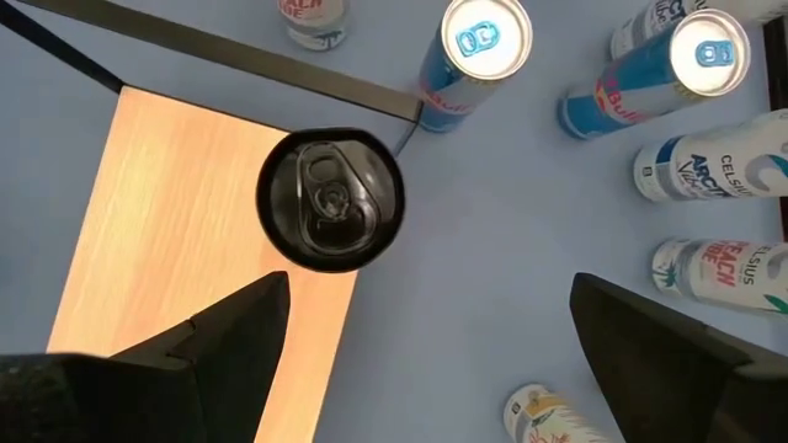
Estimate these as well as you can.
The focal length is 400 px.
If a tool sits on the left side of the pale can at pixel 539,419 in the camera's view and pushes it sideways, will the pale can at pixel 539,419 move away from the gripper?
yes
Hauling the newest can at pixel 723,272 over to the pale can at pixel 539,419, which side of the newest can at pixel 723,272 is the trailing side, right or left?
right
